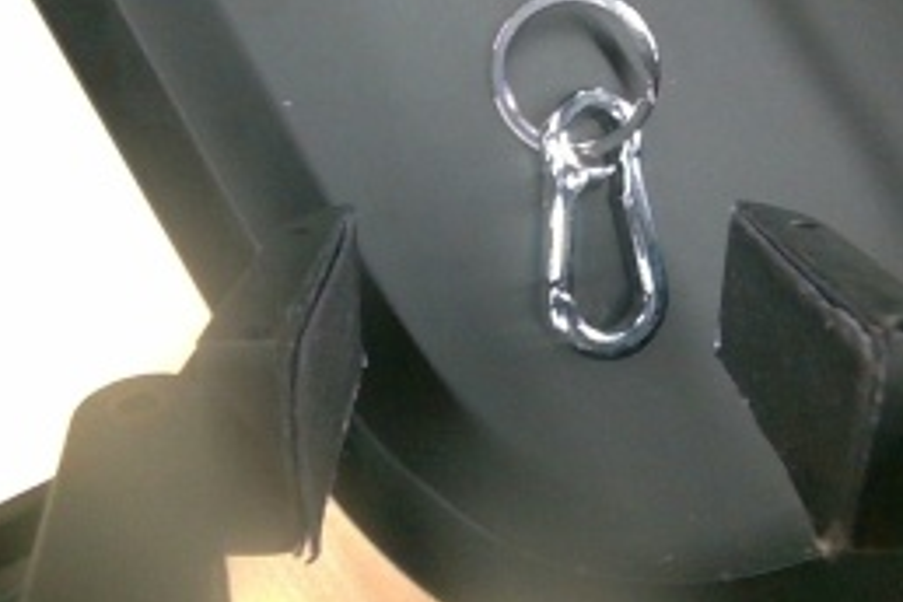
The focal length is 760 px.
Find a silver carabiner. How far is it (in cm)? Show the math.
Location: (582, 173)
Edge pixels: (605, 92), (605, 355)
Size in pixels = 355 - 92 = 263 px
Physical size: about 5.0 cm
Distance = focal length * physical size / size in pixels = 760 * 5.0 / 263 = 14.4 cm
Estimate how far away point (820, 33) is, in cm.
14.3
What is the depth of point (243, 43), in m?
0.14
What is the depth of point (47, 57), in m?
0.15
